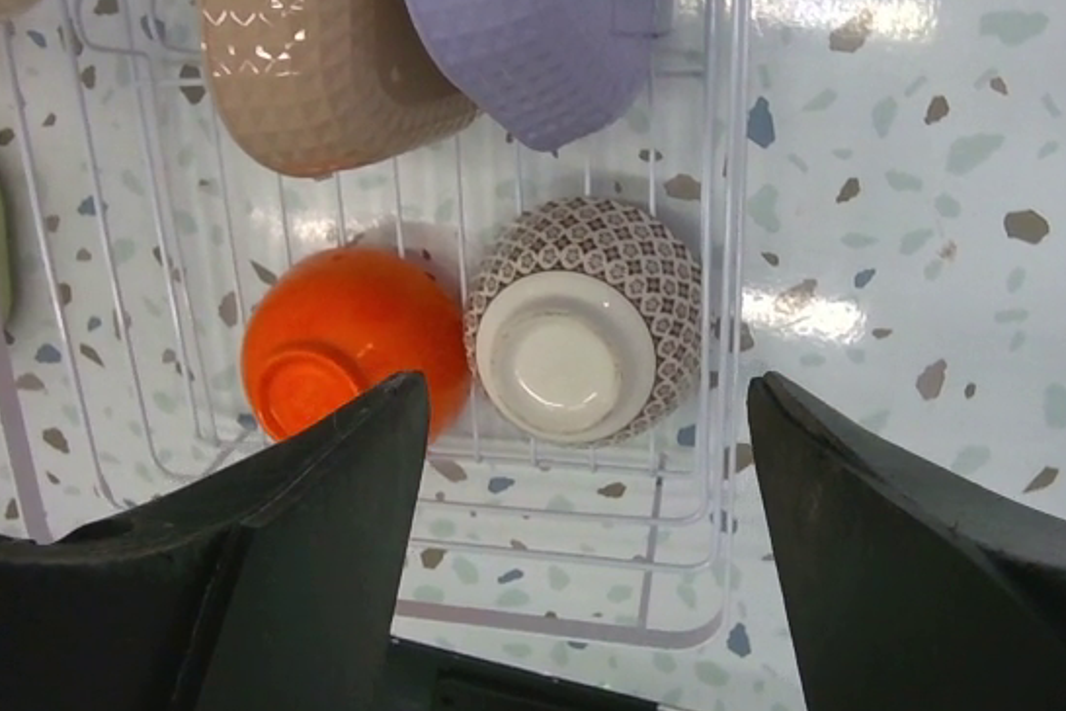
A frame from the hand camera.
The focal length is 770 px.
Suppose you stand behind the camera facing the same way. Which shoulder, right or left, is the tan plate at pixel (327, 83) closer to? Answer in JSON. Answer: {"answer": "left"}
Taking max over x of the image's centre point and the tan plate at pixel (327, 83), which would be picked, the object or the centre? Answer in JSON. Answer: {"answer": "the centre"}
